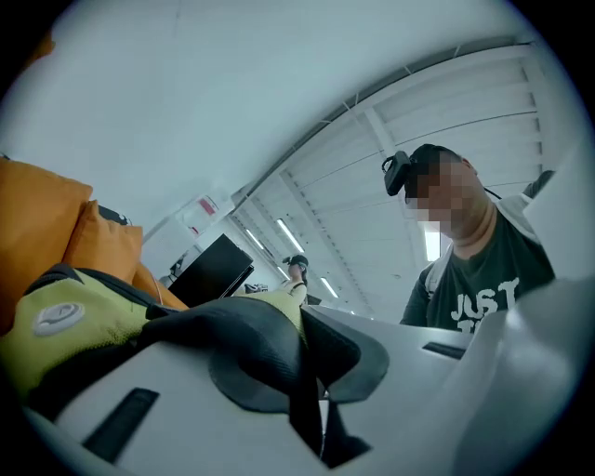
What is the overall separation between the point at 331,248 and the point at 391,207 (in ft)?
5.03

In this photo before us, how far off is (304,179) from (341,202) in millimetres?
796

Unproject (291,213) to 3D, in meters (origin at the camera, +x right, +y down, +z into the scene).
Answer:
(-0.083, -0.564, 3.177)

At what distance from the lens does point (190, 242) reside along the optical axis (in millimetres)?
988

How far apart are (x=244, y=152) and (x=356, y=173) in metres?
1.56

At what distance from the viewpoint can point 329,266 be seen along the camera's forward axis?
3.56 m

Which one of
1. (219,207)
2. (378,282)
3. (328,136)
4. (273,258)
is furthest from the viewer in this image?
(273,258)

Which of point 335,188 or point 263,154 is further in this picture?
point 335,188

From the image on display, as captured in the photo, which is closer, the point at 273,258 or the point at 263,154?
the point at 263,154

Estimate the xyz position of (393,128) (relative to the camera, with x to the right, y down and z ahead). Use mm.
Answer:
(1122, -1245, 1162)

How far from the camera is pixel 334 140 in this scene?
170.7cm

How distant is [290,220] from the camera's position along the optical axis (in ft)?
11.07

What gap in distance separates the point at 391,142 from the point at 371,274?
2614 millimetres

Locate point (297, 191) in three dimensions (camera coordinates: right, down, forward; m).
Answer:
(0.057, -0.913, 2.704)

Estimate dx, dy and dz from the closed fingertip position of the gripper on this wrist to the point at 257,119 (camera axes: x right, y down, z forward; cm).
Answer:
(-22.4, -74.6, 55.3)

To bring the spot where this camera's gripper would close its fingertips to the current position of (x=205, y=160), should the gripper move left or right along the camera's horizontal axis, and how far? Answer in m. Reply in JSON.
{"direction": "left", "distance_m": 0.532}

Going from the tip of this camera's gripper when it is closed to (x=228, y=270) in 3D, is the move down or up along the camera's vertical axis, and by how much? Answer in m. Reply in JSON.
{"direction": "down", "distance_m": 0.206}

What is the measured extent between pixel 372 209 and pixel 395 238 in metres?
0.64

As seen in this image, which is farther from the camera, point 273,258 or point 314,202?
point 273,258

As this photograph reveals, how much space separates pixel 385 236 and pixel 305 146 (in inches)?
76.10

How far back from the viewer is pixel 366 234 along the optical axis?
93.67 inches

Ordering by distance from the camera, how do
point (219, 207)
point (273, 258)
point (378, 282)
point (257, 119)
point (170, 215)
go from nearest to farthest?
1. point (257, 119)
2. point (170, 215)
3. point (219, 207)
4. point (378, 282)
5. point (273, 258)

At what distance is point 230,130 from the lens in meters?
0.59

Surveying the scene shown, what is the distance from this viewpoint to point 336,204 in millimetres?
2415

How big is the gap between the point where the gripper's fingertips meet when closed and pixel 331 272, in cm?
383.2

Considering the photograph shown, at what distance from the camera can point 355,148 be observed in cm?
161.8

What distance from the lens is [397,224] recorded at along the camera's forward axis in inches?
74.48
